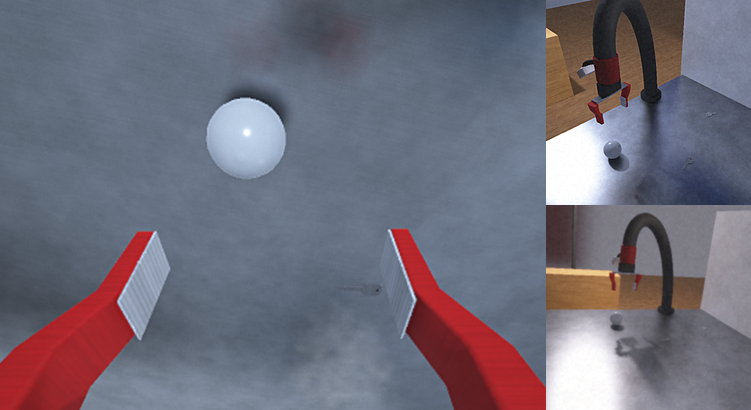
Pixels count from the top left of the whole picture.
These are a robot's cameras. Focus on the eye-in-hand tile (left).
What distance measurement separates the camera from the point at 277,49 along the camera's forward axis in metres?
0.22

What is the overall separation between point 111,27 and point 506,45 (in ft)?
0.87

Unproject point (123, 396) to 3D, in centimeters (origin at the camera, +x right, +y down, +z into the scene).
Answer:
(-28.6, 36.8, 62.4)

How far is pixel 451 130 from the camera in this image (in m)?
0.24

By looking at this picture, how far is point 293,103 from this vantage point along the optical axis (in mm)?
241

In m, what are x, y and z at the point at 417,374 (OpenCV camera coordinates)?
(0.231, 0.271, 0.487)

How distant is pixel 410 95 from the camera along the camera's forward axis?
0.23 meters

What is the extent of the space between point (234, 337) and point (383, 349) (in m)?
0.22

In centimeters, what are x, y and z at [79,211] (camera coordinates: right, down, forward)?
(-19.4, 0.7, 33.2)

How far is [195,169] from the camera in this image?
28.6 centimetres

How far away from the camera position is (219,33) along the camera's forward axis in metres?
0.22

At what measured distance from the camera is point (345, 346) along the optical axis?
17.71 inches

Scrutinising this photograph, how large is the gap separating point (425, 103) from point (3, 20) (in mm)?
301

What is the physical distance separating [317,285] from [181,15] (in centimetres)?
29.4

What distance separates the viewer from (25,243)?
36.9 cm

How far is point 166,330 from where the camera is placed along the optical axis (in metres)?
0.46
